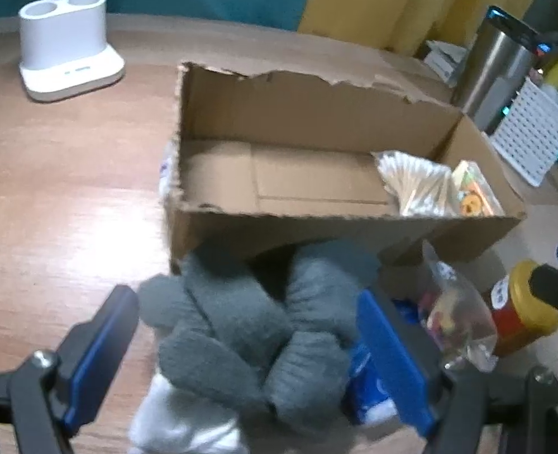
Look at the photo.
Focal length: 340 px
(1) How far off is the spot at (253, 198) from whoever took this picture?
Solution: Approx. 239 mm
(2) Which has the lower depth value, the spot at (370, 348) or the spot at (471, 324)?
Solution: The spot at (370, 348)
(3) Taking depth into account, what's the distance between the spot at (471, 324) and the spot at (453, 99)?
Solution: Approx. 374 mm
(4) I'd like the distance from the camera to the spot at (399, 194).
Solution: Approx. 256 mm
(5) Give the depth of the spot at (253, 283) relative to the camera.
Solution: Approx. 153 mm
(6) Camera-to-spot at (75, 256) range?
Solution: Approx. 178 mm
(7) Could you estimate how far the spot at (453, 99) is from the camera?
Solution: Approx. 425 mm
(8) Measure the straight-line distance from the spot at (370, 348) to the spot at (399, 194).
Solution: Approx. 177 mm
